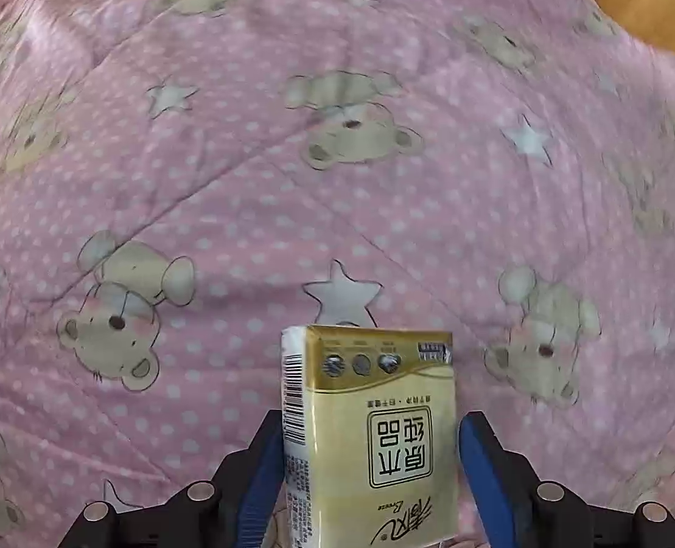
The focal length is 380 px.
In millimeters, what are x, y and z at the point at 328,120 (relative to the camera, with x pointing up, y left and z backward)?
(66, 5, -150)

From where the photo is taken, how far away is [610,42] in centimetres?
19.0

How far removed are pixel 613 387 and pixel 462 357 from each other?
0.275 ft

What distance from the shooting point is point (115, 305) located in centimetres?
12.4

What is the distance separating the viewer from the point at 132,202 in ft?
0.442

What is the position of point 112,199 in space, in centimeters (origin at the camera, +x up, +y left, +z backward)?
(3.4, 9.4, -13.4)

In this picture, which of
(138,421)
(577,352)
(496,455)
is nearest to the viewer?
(496,455)

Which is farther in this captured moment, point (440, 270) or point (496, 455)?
point (440, 270)

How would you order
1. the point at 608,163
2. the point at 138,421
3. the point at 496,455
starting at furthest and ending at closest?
the point at 608,163, the point at 138,421, the point at 496,455

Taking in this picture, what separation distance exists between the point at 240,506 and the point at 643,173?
258mm

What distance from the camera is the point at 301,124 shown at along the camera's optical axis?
0.486 feet

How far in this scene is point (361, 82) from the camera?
15.6 cm

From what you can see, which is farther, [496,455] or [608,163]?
[608,163]

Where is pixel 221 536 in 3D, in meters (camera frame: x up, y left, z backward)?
(-0.054, 0.026, -0.061)

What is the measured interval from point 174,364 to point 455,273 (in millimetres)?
109

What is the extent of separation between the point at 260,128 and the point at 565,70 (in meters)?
0.185

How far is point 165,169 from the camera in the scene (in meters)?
0.139

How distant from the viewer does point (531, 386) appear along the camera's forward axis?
0.424 feet

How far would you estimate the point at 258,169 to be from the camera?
0.465 ft

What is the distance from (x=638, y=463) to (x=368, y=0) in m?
0.284

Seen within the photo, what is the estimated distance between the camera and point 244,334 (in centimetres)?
12.5

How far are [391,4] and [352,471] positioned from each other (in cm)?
22.0

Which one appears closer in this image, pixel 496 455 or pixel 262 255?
pixel 496 455
